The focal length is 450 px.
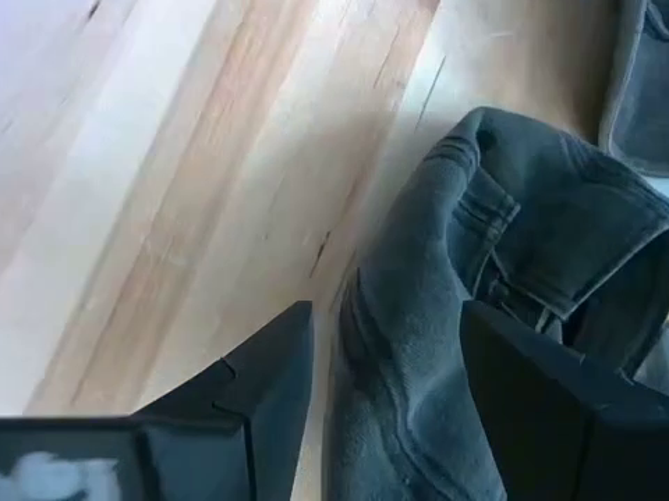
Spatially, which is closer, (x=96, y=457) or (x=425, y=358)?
(x=96, y=457)

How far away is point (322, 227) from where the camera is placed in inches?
6.29

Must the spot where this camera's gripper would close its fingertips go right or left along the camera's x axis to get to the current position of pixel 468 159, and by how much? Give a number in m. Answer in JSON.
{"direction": "right", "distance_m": 0.028}

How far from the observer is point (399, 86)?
0.17 meters

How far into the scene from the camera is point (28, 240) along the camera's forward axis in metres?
0.12

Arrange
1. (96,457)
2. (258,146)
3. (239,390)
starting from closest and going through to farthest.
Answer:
(96,457) < (239,390) < (258,146)

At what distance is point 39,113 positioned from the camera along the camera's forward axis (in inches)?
4.74

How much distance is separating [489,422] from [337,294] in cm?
8.2

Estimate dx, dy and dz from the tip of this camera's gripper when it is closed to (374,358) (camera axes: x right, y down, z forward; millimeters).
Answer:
(-5, 11, 14)

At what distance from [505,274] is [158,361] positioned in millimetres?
121

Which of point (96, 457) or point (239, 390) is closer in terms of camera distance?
point (96, 457)

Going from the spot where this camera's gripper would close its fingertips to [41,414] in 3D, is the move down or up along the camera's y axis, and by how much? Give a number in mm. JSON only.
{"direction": "down", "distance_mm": 25}

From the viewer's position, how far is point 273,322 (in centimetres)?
9.2

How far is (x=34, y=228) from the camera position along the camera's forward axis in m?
0.12

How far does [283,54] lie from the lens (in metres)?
0.15

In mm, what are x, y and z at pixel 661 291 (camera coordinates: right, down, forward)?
(123, 15, 164)

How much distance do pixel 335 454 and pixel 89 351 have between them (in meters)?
0.07

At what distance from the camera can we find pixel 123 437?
3.5 centimetres

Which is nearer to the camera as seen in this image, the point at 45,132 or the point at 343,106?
the point at 45,132

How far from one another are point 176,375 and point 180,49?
0.10m

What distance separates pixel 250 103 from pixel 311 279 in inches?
2.41

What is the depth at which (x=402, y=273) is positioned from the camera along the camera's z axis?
0.12m

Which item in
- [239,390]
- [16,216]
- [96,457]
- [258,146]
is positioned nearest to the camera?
[96,457]

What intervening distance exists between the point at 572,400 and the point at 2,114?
0.14m

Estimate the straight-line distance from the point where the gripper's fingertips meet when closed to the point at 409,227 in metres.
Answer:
0.03

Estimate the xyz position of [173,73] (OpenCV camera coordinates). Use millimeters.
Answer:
(-47, -52, 135)

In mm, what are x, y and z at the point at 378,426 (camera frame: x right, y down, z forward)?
(12, 47, 122)
